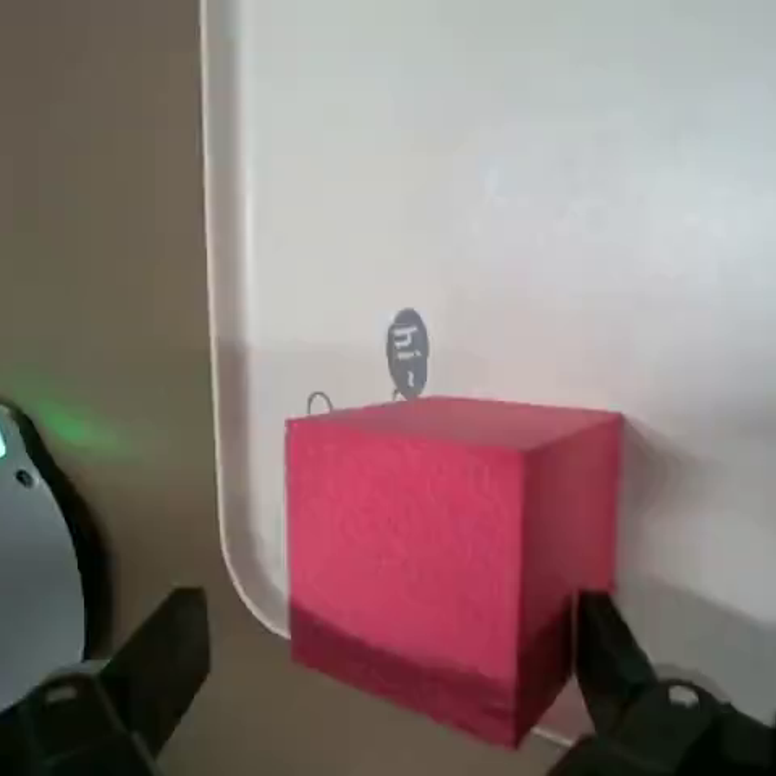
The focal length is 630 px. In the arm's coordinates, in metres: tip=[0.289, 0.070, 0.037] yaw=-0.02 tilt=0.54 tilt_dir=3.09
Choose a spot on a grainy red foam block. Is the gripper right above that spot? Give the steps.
Grainy red foam block: at (450, 521)
Going straight down, the gripper lands at: (396, 600)
Gap right in the picture: about 0.026 m
Gap up in the picture: about 0.030 m
Picture right, in the arm's axes = (cos(yaw), sin(yaw)) = (cos(-0.02), sin(-0.02)) = (1.000, -0.020)
Picture up, in the arm's axes = (-sin(yaw), cos(yaw)) = (0.020, 1.000)
Move = gap right * picture right + gap up * picture up = 0.026 * (1.000, -0.020) + 0.030 * (0.020, 1.000) = (0.027, 0.029) m
Target = tip + move = (0.289, 0.070) + (0.027, 0.029) = (0.316, 0.099) m
Length of the move = sqrt(0.027^2 + 0.029^2) = 0.040 m
Lined up (within 0.02 m)? 0.040 >= 0.02, so no
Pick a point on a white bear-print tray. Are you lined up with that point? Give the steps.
White bear-print tray: at (662, 214)
Going straight down, the gripper lands at: (396, 600)
Gap right in the picture: about 0.051 m
Gap up in the picture: about 0.095 m
Picture right, in the arm's axes = (cos(yaw), sin(yaw)) = (cos(-0.02), sin(-0.02)) = (1.000, -0.020)
Picture up, in the arm's axes = (-sin(yaw), cos(yaw)) = (0.020, 1.000)
Move = gap right * picture right + gap up * picture up = 0.051 * (1.000, -0.020) + 0.095 * (0.020, 1.000) = (0.053, 0.094) m
Target = tip + move = (0.289, 0.070) + (0.053, 0.094) = (0.342, 0.164) m
Length of the move = sqrt(0.053^2 + 0.094^2) = 0.108 m
Lined up (within 0.02 m)? 0.108 >= 0.02, so no
